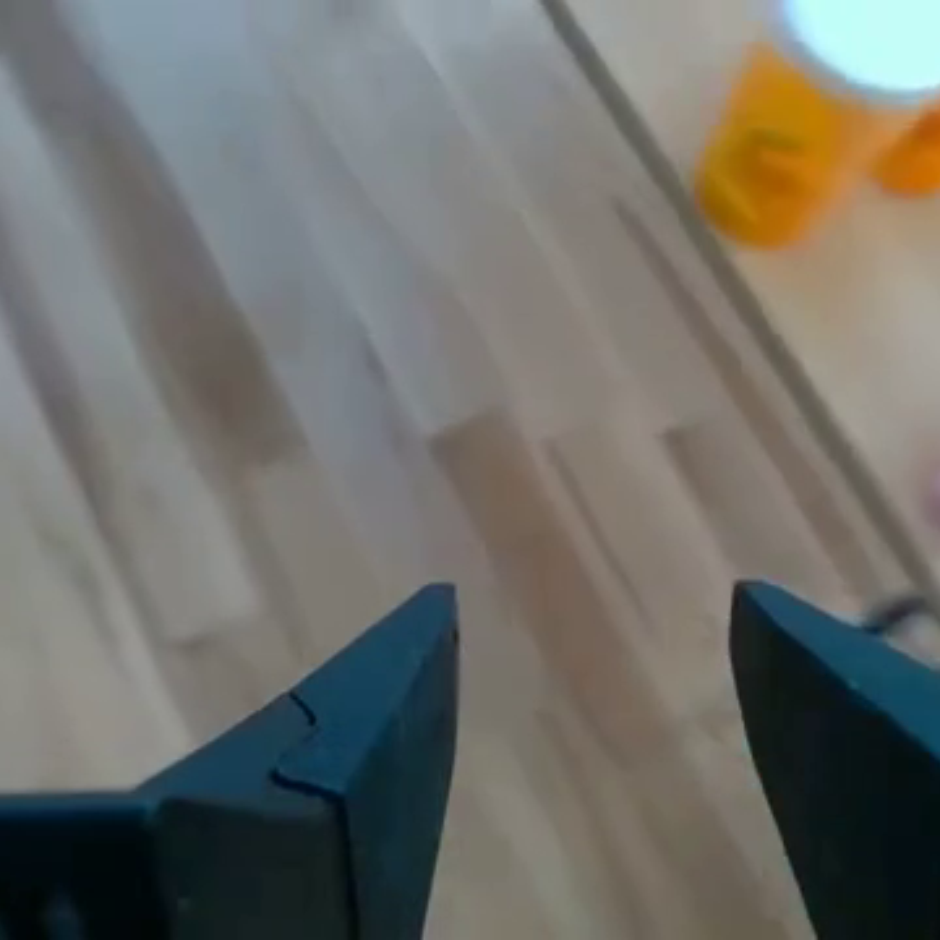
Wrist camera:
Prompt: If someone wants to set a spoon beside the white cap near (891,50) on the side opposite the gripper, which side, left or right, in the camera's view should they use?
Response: Right

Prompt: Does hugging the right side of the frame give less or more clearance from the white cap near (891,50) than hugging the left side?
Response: Less

